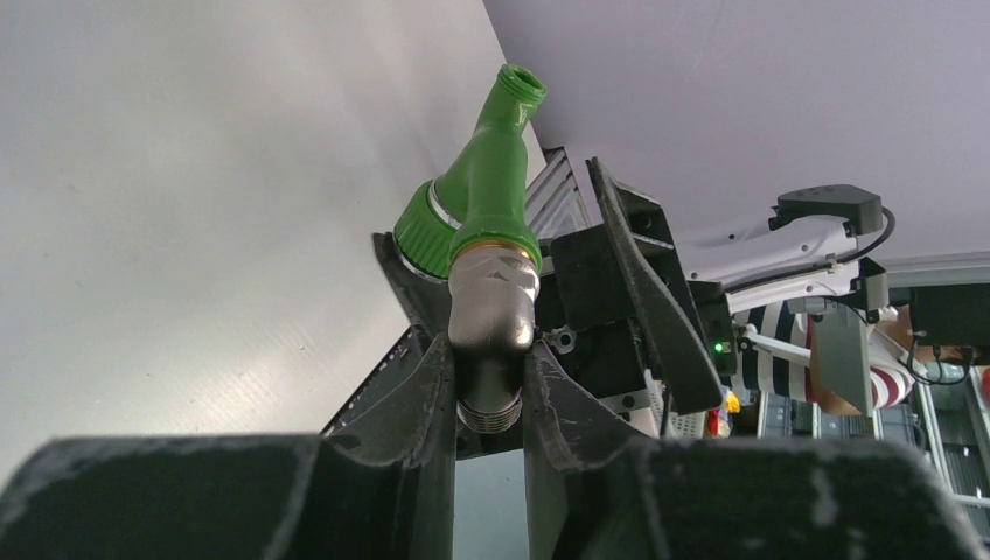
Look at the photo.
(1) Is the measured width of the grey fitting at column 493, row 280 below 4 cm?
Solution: Yes.
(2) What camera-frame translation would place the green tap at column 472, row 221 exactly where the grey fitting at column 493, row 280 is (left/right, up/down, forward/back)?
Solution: Right: 0.6 cm, down: 1.7 cm, back: 1.4 cm.
